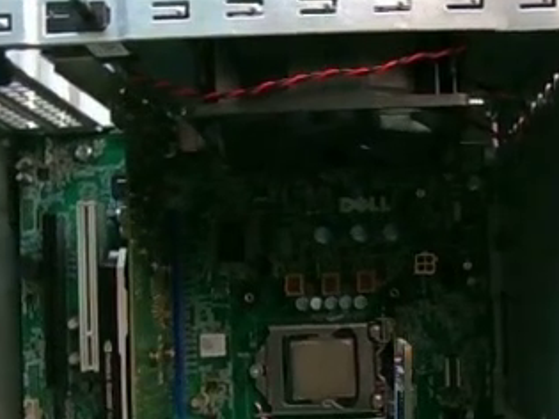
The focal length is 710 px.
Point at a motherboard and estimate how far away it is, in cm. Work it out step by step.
Location: (220, 304)
Opposite edges: (24, 369), (494, 364)
Apparent span = √((494 - 24)² + (369 - 364)²) = 470 px
Real span ≈ 24.3 cm
Depth = focal length · real span / apparent span = 710 · 24.3 / 470 = 36.7 cm
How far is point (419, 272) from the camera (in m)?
0.36
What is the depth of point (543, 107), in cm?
27.8
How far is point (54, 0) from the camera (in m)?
0.21
